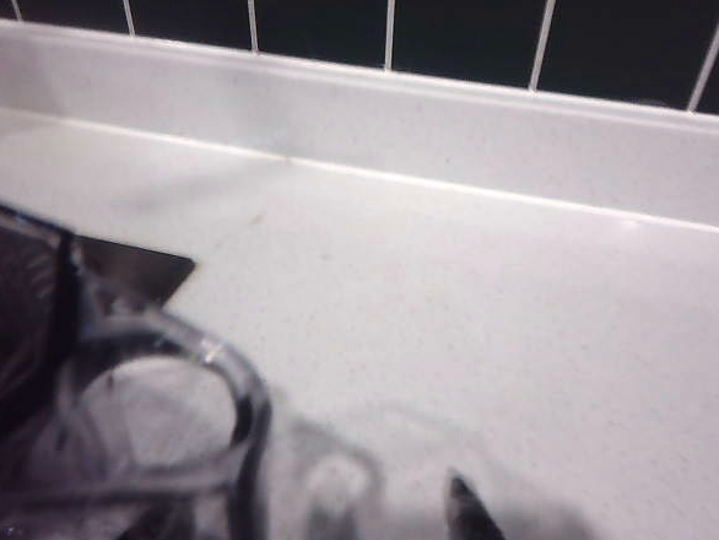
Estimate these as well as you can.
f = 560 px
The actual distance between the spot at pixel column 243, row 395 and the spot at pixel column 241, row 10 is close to 8.6 inches.
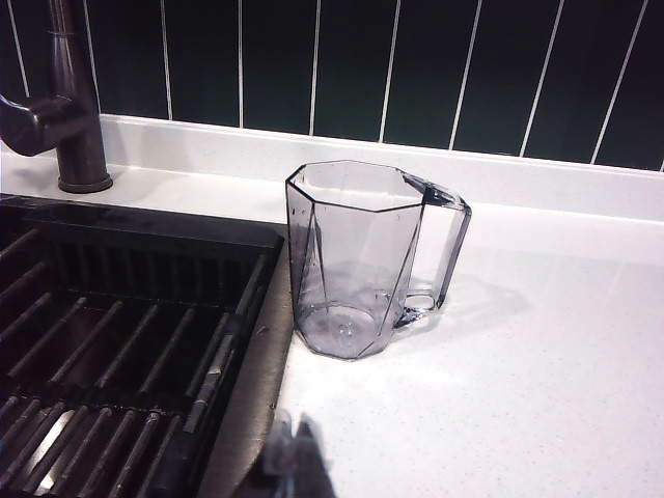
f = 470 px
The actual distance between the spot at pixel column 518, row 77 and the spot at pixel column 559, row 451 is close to 14.8 inches.
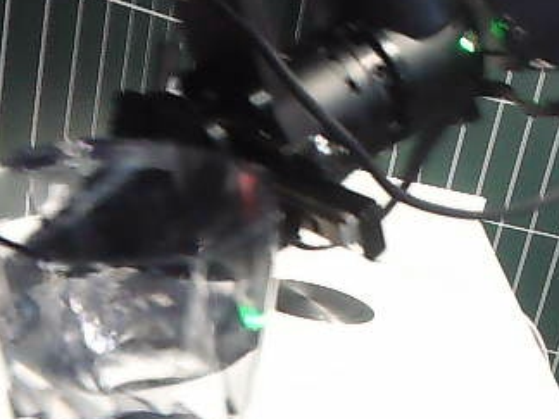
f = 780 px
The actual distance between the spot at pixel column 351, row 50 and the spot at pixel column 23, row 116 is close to 22.4 inches.
